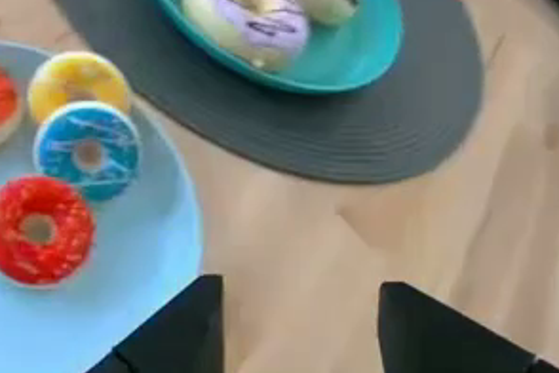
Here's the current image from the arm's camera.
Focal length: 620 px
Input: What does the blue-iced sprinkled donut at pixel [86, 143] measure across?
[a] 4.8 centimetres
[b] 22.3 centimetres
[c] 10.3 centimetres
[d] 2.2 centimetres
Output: a
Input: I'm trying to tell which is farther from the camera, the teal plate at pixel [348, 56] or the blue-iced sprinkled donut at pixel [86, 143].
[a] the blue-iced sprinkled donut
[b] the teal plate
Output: b
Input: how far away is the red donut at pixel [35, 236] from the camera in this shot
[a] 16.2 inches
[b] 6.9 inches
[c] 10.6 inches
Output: c
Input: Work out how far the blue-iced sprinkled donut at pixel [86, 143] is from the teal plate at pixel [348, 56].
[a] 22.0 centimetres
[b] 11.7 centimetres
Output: a
